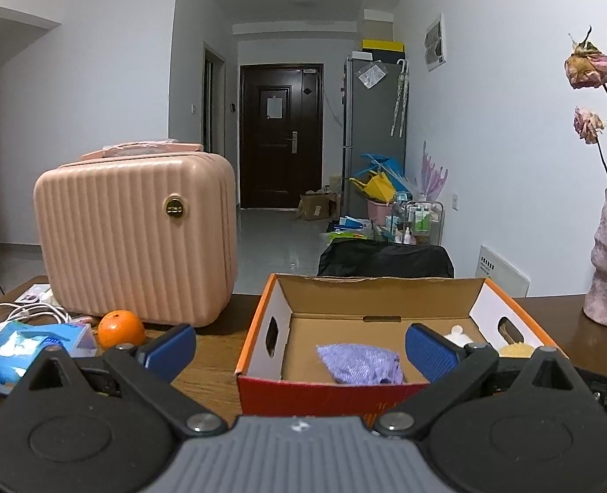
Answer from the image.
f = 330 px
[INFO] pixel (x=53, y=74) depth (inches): 86.1
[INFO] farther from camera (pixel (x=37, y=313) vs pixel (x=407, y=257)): pixel (x=407, y=257)
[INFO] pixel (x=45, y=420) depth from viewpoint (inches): 1.8
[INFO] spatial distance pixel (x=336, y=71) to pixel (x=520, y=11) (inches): 146.8
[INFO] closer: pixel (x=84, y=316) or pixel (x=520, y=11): pixel (x=84, y=316)
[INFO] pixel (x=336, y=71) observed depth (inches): 164.8
